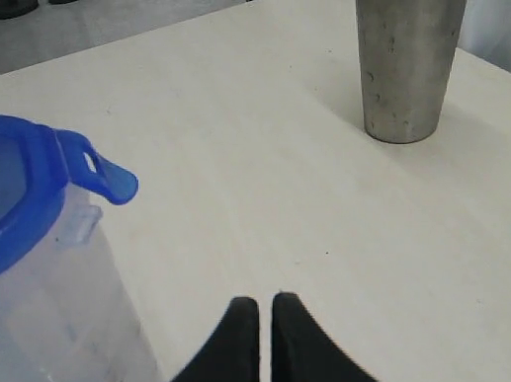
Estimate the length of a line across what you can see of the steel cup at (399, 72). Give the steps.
True size: about 6.9 cm
Edges: (361, 72), (450, 72)
Size in the image = 450 - 361 = 89 px
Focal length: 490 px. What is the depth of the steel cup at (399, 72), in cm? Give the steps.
Distance from the camera = focal length * true size / size in the image = 490 * 6.9 / 89 = 38.0 cm
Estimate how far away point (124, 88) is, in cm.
58.1
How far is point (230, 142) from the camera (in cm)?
46.8
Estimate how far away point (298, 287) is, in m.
0.33
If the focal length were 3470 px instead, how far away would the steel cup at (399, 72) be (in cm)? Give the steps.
Distance from the camera = focal length * true size / size in the image = 3470 * 6.9 / 89 = 269.0 cm
